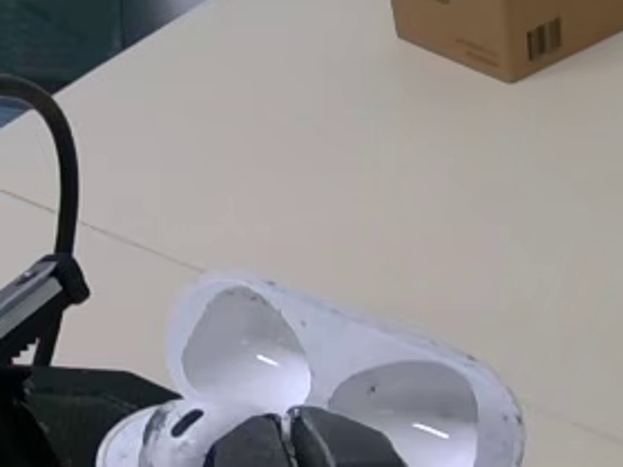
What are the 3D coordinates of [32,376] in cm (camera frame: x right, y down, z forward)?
(-6.0, 3.0, 17.9)

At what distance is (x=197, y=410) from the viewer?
0.349 ft

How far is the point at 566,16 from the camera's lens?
0.567 m

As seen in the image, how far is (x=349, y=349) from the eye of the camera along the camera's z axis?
4.07 inches

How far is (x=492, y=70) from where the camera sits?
58.4 centimetres

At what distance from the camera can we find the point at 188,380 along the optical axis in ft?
0.383

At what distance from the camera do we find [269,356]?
11.2cm

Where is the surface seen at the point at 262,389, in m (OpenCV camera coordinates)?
(-0.006, 0.020, 0.109)

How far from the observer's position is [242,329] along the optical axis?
11.5 centimetres

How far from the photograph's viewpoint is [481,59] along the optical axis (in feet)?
1.925

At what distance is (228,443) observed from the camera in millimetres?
84
